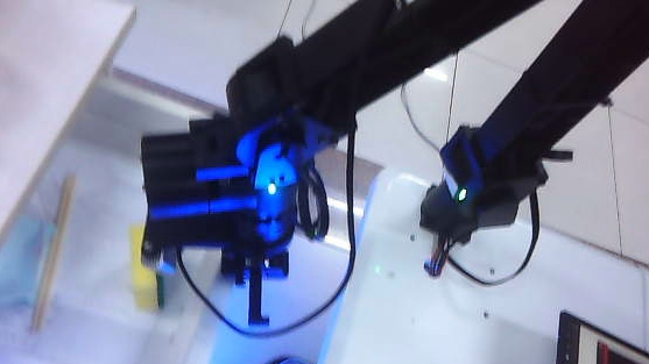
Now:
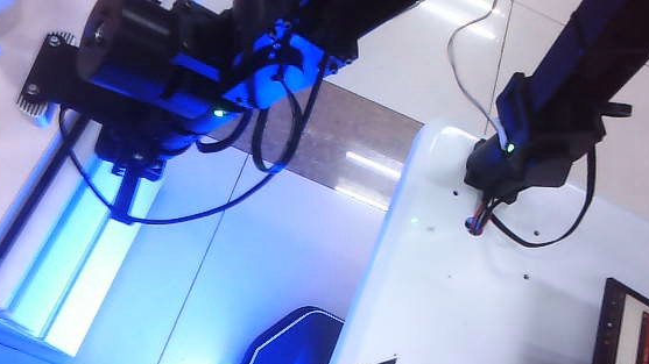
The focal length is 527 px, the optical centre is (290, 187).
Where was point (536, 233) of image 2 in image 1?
[491, 270]
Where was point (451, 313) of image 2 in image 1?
[417, 357]
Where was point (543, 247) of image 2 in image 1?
[499, 284]
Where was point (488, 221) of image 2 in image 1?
[445, 262]
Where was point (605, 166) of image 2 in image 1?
[557, 196]
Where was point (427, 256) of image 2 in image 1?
[389, 302]
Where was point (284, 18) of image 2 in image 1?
moved
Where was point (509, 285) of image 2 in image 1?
[470, 324]
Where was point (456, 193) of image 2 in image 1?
[413, 238]
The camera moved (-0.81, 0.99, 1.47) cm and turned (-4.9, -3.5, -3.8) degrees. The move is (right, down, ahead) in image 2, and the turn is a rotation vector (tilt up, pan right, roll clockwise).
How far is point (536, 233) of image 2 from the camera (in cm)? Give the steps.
Match in image 1: (491, 270)
Lens distortion: small
With the camera's turn undone = (491, 270) rotated by (4.9, 3.5, 3.8) degrees = (522, 240)
Disparity in x = 522 - 536 = -14 px
Pixels from centre = 522 - 290 = 232 px
Depth = (focal length · move right - pixels from centre · move ahead) / disparity = (527 · (-0.81) - 232 · 1.47) / (-14) = (-426.87 - 341.04) / (-14) = -767.91 / (-14) = 54.9 cm
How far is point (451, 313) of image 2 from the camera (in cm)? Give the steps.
Match in image 1: (417, 357)
Lens distortion: small
With the camera's turn undone = (417, 357) rotated by (4.9, 3.5, 3.8) degrees = (438, 320)
Disparity in x = 438 - 451 = -13 px
Pixels from centre = 438 - 290 = 148 px
Depth = (focal length · move right - pixels from centre · move ahead) / disparity = (527 · (-0.81) - 148 · 1.47) / (-13) = (-426.87 - 217.56) / (-13) = -644.43 / (-13) = 49.6 cm
